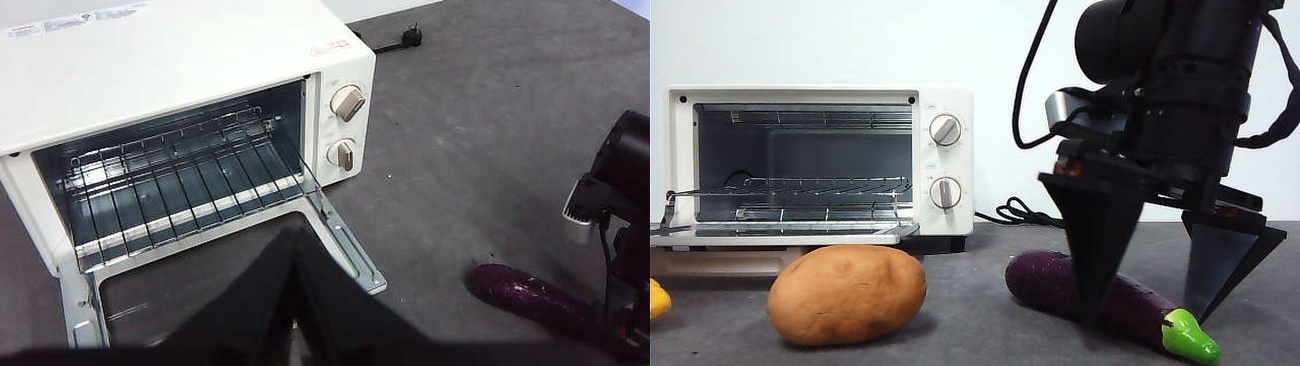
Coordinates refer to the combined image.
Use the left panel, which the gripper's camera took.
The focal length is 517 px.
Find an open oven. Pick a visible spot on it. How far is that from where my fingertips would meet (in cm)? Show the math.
Where the fingertips would meet: pixel (297, 265), depth: about 12.3 cm
Open oven: pixel (171, 94), depth: about 46.6 cm
Forward = object depth - fingertip depth = 46.6 - 12.3 = 34.3 cm
Right of the fingertips: about -11.0 cm
Down from the fingertips: about -7.1 cm
Total distance = sqrt(forward^2 + right^2 + down^2) = sqrt(34.3^2 + (-11.0)^2 + (-7.1)^2) = 36.7 cm
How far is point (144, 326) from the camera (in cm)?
52.6
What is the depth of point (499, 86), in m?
0.825
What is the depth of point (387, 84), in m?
0.833
